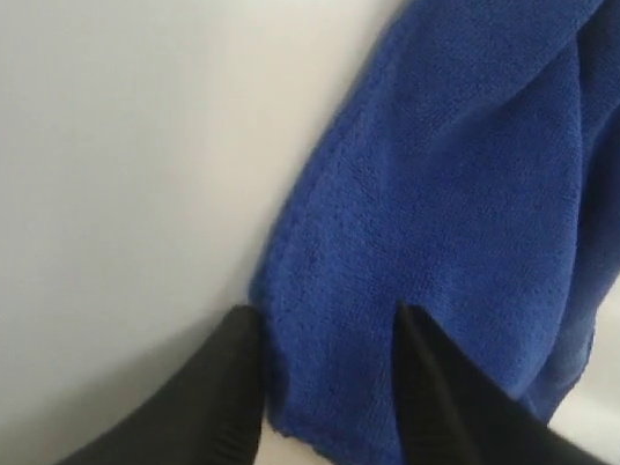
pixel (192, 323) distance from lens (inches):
4.5
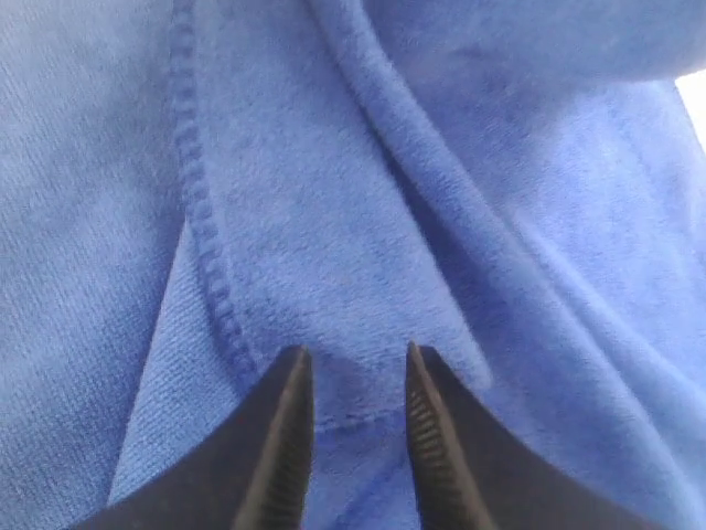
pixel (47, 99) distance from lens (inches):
5.1
